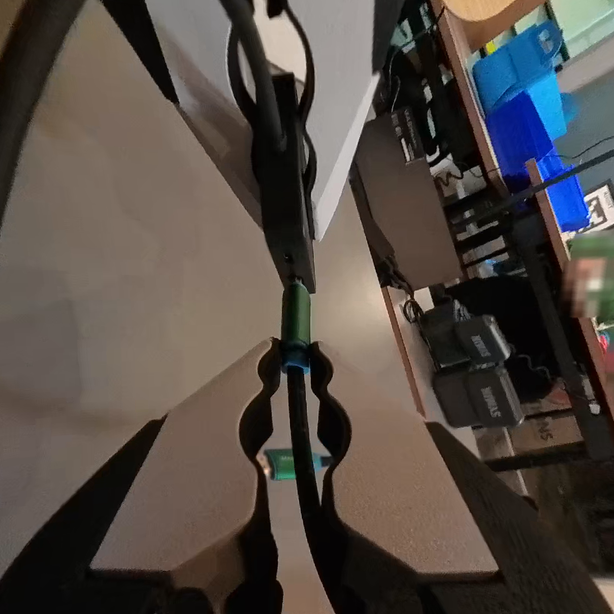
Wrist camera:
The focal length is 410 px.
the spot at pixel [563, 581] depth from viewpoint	57 millimetres
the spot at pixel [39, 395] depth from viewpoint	160 millimetres
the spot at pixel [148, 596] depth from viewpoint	53 millimetres
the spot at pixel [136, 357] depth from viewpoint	202 millimetres
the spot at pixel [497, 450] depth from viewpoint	3247 millimetres
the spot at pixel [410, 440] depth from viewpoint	87 millimetres
